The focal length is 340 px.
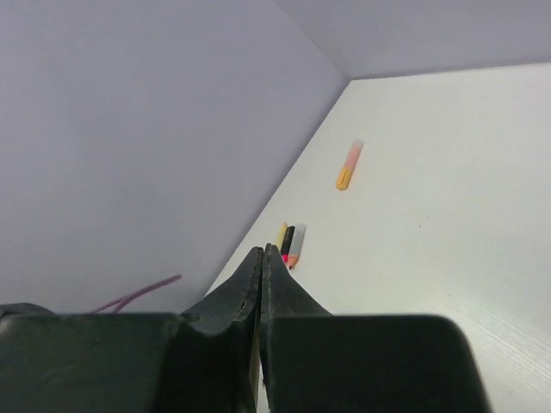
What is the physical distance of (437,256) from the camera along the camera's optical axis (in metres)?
0.453

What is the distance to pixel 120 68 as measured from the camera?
26.64 inches

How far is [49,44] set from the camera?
616 mm

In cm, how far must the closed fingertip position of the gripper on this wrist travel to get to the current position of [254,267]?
3.6

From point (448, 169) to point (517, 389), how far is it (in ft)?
0.984

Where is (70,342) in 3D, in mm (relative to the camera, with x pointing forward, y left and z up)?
(33, 20, -13)

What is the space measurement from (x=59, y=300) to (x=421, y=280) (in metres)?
0.750

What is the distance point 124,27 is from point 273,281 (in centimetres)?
73.8

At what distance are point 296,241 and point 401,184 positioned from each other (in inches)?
9.28

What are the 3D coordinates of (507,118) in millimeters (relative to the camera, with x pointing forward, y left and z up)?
(479, -328, 129)

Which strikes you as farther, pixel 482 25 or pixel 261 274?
pixel 482 25

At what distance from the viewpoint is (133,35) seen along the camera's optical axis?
0.670 metres

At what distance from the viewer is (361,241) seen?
57.2 cm

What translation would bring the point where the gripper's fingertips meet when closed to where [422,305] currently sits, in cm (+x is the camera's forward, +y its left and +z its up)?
(28.8, -19.2, -10.5)

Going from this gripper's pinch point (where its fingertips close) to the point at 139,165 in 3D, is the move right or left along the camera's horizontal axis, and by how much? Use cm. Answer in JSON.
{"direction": "left", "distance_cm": 29.7}

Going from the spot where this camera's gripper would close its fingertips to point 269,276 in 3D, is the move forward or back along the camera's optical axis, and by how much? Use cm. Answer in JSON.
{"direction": "back", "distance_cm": 4.5}

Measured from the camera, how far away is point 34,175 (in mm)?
661

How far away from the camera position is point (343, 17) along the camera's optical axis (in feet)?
2.223

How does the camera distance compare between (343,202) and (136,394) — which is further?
(343,202)

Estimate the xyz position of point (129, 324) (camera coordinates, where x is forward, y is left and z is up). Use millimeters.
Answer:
(34, 15, -12)

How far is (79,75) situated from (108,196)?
0.808 ft

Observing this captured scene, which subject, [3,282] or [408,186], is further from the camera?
[3,282]

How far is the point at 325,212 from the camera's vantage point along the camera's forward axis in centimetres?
68.4

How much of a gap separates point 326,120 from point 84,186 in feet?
1.908

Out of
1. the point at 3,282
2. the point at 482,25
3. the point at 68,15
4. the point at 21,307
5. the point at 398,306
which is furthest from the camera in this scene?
the point at 3,282

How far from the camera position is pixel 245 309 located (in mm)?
80

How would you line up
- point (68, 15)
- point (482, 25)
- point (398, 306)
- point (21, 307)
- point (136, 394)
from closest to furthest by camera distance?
point (136, 394) → point (398, 306) → point (482, 25) → point (21, 307) → point (68, 15)
